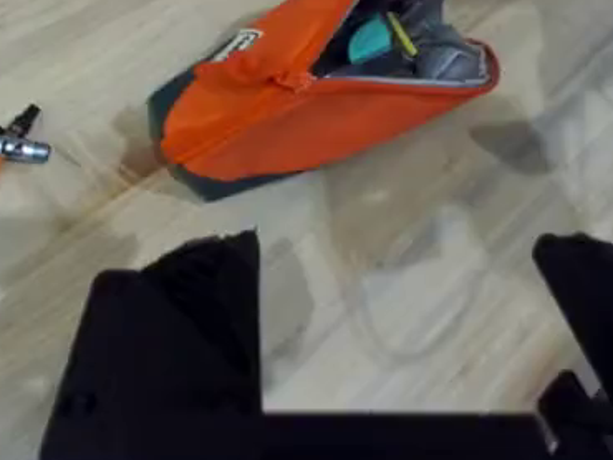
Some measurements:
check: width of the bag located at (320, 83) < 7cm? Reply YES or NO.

NO

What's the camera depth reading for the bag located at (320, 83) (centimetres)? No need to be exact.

31cm from the camera.

